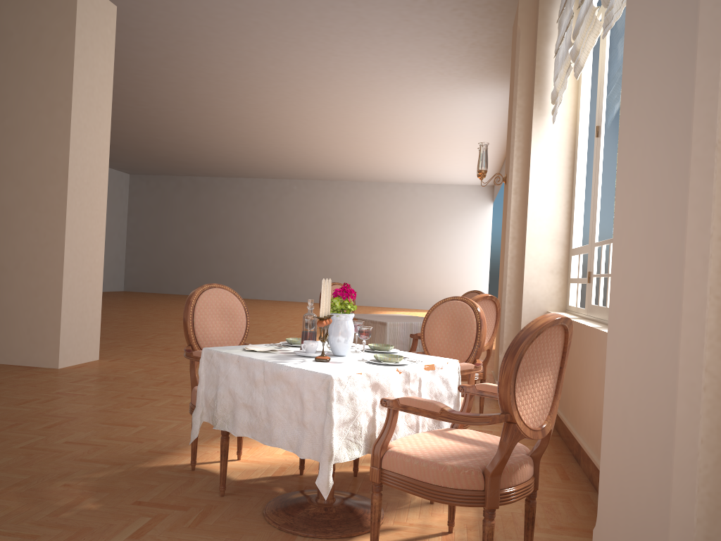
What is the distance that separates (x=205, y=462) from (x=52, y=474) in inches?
28.2

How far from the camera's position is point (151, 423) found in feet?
13.0

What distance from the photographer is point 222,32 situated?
7.95m

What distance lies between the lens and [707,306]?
1.07 metres

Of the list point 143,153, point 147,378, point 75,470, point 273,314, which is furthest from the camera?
point 143,153

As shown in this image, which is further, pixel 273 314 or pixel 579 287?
pixel 273 314

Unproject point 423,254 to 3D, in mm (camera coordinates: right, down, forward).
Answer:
(2002, -745, 19838)

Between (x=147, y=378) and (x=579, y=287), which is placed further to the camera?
(x=147, y=378)

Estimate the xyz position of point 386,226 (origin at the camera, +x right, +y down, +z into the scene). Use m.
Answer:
(0.82, -1.66, 20.02)

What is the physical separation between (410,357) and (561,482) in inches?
48.9

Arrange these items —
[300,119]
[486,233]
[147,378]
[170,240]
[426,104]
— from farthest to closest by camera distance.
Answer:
[170,240] → [486,233] → [300,119] → [426,104] → [147,378]

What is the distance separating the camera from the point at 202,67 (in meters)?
9.43

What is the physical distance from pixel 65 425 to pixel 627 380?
136 inches

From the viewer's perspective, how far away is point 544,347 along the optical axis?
79.4 inches

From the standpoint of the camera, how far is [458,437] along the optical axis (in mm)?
2337

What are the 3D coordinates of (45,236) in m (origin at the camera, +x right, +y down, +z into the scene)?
(-2.92, -0.39, 5.78)

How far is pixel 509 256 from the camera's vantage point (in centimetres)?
537

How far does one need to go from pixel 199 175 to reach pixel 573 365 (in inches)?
733

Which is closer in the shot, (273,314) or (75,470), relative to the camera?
(75,470)

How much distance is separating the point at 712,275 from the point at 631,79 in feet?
2.22

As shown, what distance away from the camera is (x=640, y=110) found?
144 centimetres

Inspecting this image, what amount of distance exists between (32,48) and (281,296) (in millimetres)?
15005

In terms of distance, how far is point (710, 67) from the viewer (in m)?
1.09
